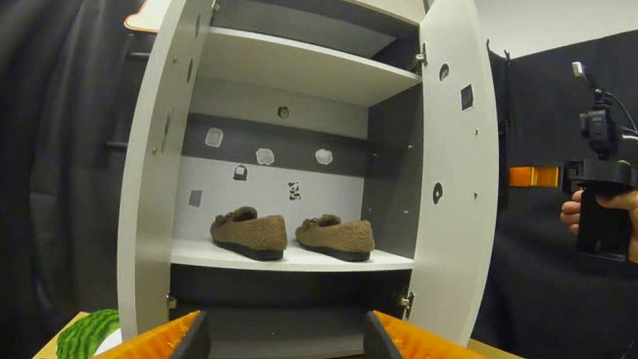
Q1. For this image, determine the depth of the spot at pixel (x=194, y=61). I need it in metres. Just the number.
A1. 0.385

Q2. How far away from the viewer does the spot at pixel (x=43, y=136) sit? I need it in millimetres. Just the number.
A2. 557

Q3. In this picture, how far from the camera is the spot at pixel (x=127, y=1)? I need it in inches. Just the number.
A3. 26.4

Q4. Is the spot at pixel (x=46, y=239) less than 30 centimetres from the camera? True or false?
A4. False

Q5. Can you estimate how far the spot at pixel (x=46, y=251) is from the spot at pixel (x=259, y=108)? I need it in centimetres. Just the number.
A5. 70.3

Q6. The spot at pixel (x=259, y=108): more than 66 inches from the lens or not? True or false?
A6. False

